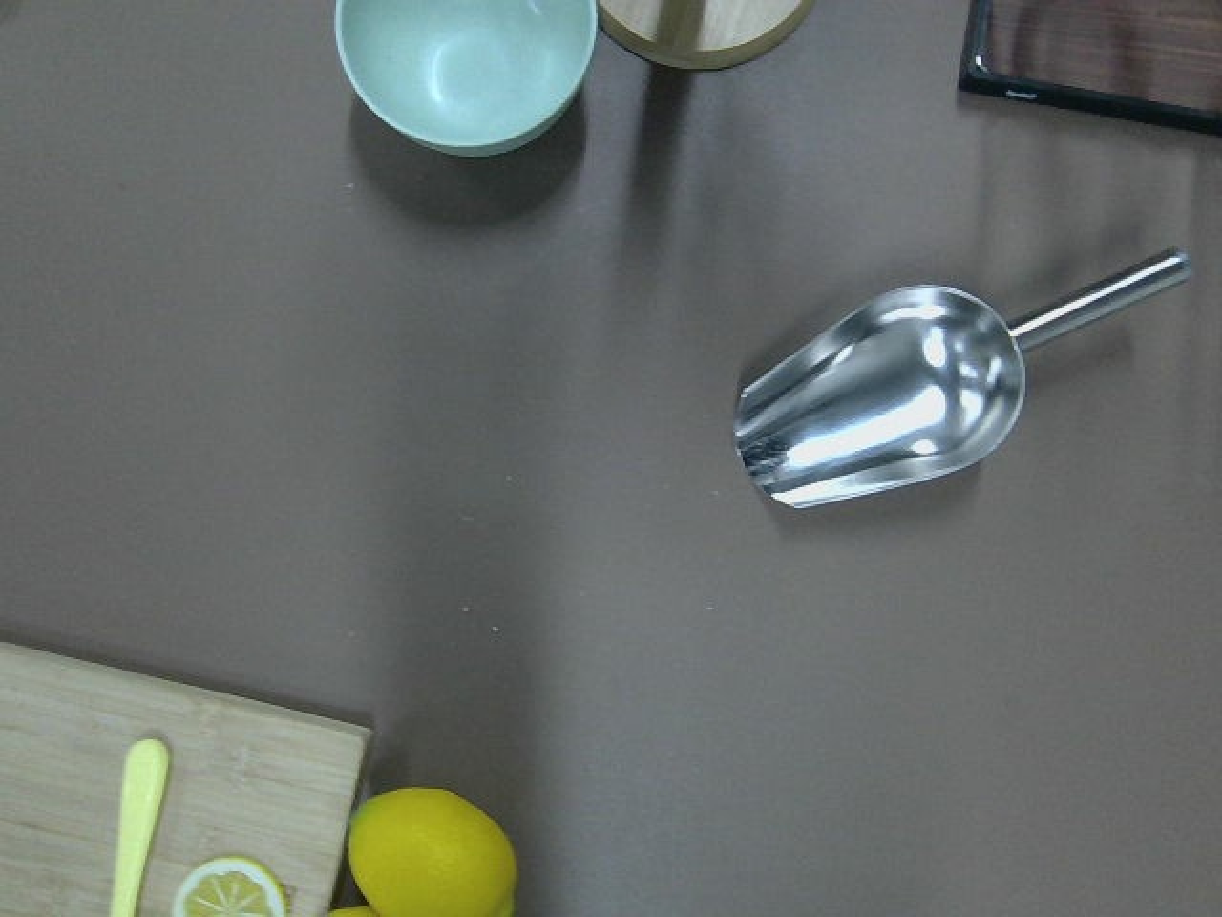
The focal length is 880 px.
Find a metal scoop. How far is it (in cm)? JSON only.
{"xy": [902, 396], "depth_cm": 46.8}
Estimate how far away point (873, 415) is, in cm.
47.0
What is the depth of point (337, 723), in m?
0.473
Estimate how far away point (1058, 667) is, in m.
0.478
